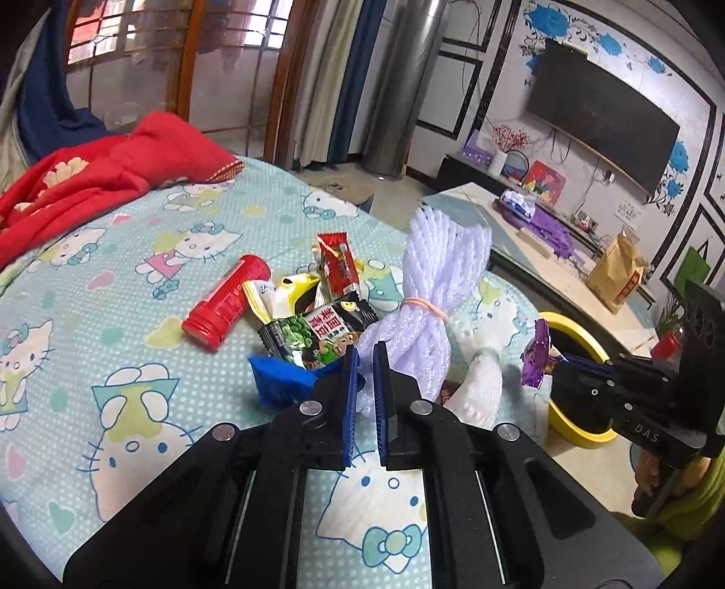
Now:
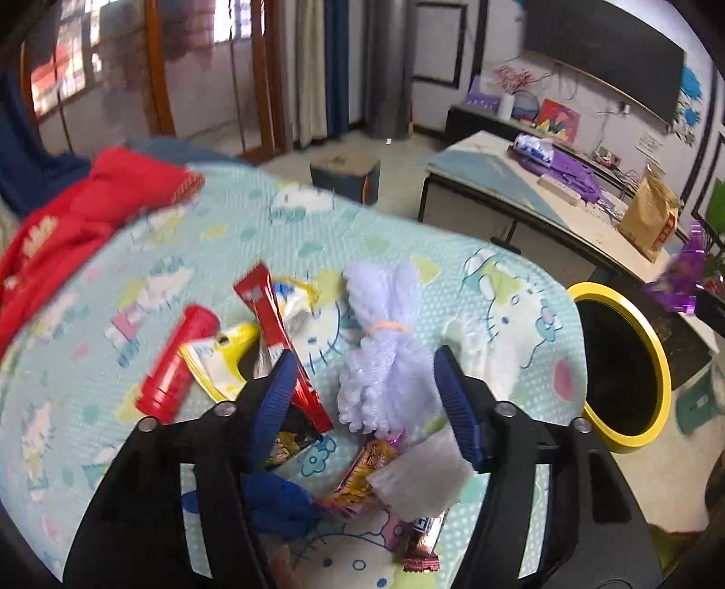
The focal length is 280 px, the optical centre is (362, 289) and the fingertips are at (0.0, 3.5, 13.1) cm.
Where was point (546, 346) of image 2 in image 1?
[520, 337]
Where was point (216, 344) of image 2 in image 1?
[280, 283]
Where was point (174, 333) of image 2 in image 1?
[231, 271]
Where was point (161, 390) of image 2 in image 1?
[215, 313]
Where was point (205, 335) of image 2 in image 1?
[261, 278]
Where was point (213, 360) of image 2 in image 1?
[276, 295]
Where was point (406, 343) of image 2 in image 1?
[436, 318]
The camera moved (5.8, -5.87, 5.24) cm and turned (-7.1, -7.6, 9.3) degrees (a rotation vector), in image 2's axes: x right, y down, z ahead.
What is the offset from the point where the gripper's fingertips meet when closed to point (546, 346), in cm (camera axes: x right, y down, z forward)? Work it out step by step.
Match in image 1: (520, 337)
Lens distortion: too large to triangulate
Depth: about 19.2 cm
Right of the camera: about 15.3 cm
Down from the camera: about 4.8 cm
Offset = (right, down, depth) - fingertips = (15.3, 4.8, 19.2) - (0.0, 3.5, 13.1) = (15.3, 1.3, 6.1) cm
Is that point where the fingertips would close? no
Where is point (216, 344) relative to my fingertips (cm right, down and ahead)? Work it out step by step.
Match in image 1: (280, 283)
Lens distortion: too large to triangulate
Depth: about 16.1 cm
Right of the camera: about -9.4 cm
Down from the camera: about 3.6 cm
Offset = (right, down, depth) - fingertips = (-9.4, 3.6, 16.1) - (0.0, 3.5, 13.1) = (-9.4, 0.1, 3.0) cm
Is that point where the fingertips would close? no
